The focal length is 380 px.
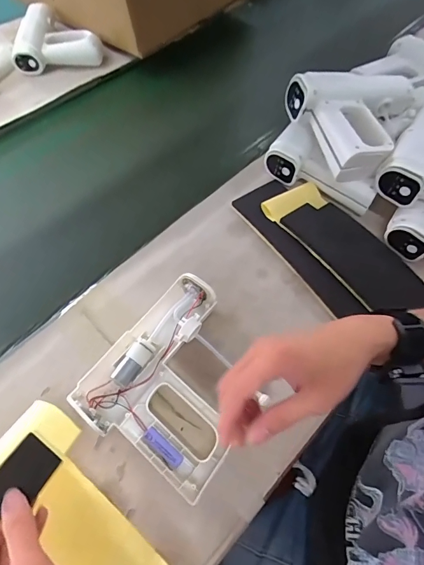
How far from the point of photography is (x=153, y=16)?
88.1 cm

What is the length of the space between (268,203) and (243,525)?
0.420 m

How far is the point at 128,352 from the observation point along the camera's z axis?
1.474ft

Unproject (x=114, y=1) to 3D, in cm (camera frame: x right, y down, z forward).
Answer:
(-18.2, -52.8, 70.6)

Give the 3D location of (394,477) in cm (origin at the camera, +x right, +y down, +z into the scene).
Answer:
(19.0, 20.3, 39.1)

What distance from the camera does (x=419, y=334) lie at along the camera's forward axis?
0.332 m

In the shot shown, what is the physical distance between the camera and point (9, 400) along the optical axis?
18.01 inches

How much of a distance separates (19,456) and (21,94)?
0.706 metres

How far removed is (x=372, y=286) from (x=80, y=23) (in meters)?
0.844

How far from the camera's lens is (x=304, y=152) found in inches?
22.89

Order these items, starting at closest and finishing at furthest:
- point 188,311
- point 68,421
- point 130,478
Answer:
point 68,421
point 130,478
point 188,311

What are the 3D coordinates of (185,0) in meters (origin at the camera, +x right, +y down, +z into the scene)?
(-0.056, -0.602, 0.801)

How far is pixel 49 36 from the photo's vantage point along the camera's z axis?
30.80 inches

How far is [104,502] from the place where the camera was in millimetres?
394

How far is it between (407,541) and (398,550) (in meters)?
0.016

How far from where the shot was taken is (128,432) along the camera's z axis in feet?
1.378

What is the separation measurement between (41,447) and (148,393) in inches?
5.21

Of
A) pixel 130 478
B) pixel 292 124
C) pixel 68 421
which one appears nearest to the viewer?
pixel 68 421

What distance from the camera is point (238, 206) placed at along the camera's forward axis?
59.4cm

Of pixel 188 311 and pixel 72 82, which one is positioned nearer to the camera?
pixel 188 311

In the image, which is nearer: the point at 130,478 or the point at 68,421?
the point at 68,421

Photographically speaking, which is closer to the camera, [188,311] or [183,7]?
[188,311]

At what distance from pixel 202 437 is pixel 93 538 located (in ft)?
0.475
